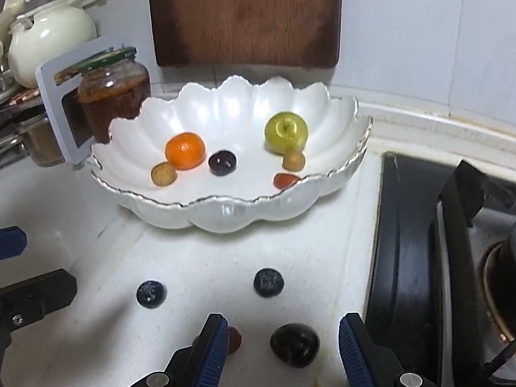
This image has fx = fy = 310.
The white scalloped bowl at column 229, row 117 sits 0.389m from the camera.
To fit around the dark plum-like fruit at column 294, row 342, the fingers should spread 0.028m.
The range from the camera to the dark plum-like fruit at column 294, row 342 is 0.172m.
